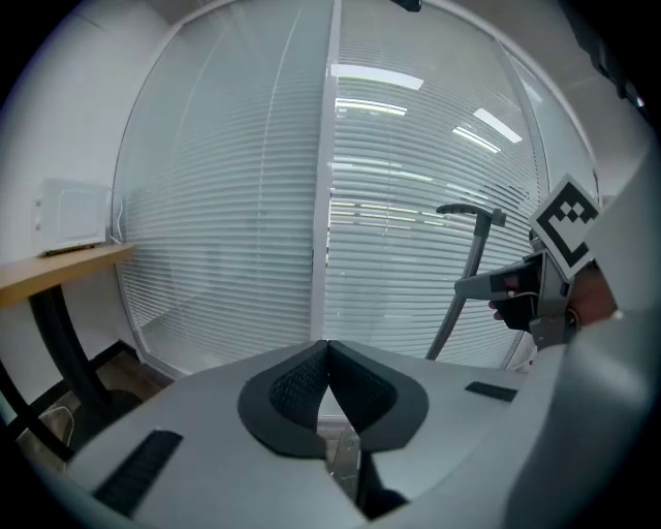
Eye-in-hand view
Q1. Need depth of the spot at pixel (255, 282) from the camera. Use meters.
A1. 0.411 m or so.

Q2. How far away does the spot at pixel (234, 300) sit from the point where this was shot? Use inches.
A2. Roughly 16.6 in.

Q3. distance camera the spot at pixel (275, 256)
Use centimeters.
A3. About 39.8 cm.

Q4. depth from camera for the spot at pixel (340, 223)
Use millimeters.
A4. It's 380 mm away.

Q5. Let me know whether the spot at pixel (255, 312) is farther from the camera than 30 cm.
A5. Yes

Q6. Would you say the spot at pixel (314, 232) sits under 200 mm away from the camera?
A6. No

